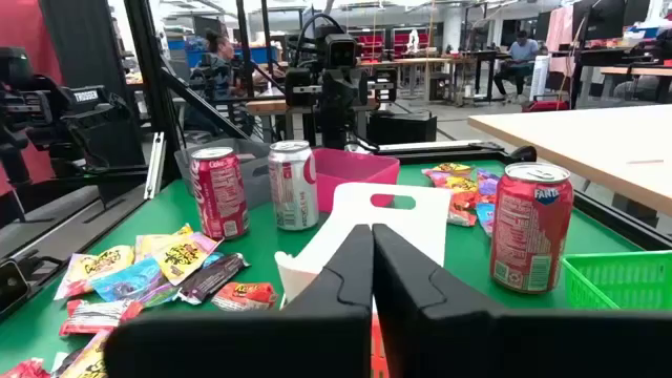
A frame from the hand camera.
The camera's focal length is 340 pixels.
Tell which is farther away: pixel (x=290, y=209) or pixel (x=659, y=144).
pixel (x=659, y=144)
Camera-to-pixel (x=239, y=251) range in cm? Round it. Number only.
45
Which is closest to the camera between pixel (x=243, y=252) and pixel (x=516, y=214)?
pixel (x=516, y=214)
